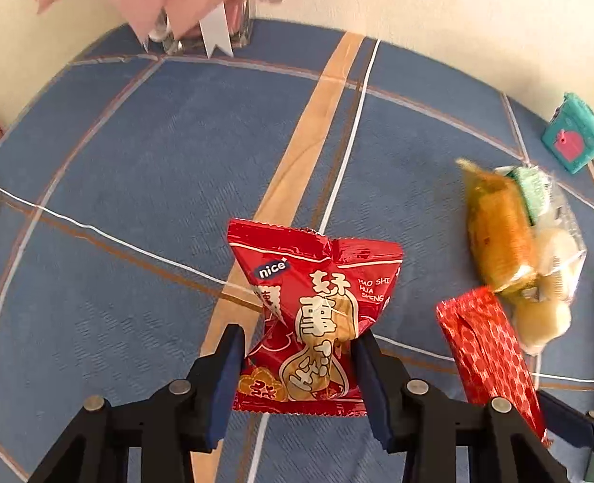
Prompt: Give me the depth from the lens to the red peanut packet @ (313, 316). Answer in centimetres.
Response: 9.7

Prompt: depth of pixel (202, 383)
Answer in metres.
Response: 0.080

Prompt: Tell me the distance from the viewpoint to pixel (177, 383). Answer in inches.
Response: 3.1

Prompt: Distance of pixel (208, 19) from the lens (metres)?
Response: 0.213

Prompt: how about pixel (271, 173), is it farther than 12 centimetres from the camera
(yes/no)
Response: Yes.

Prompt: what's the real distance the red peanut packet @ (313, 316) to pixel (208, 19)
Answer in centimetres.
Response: 28.1

